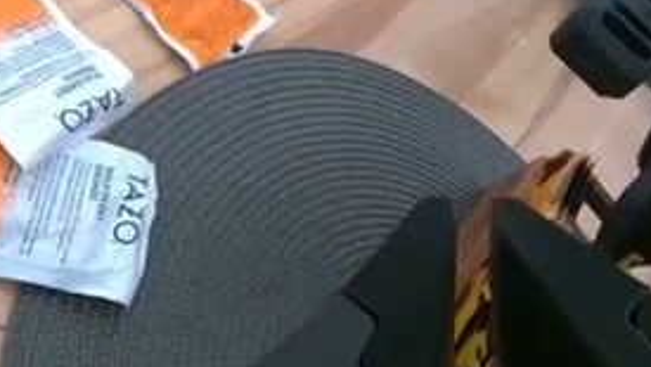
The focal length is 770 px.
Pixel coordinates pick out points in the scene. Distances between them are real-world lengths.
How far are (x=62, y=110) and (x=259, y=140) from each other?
0.10m

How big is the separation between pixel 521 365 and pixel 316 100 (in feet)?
1.09

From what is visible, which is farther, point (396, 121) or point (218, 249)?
point (396, 121)

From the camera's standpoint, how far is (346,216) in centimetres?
39.5

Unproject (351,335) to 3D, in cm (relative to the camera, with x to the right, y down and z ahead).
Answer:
(0.2, 1.3, 6.9)

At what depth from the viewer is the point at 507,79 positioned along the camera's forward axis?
0.53 m

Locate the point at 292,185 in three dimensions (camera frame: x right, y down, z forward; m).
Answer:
(-0.015, 0.001, 0.383)

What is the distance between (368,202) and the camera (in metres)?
0.41

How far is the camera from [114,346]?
303mm

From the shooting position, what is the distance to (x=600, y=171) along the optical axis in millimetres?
554

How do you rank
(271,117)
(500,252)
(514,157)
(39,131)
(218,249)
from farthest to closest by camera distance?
(514,157)
(271,117)
(218,249)
(39,131)
(500,252)

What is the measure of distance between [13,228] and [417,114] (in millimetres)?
241

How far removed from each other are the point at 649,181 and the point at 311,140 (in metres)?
0.18

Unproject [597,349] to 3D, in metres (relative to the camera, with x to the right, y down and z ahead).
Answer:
(0.023, 0.014, 0.065)

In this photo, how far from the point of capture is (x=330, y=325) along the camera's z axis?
71 millimetres

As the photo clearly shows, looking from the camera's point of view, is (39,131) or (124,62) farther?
(124,62)

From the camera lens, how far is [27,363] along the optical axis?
11.14 inches

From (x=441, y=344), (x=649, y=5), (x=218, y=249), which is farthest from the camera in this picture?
(x=218, y=249)

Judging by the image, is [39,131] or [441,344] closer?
[441,344]

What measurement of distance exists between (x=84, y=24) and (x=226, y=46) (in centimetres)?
7.1

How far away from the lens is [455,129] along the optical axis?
0.47 m

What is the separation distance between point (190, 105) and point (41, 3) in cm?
7.8

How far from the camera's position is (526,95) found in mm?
539
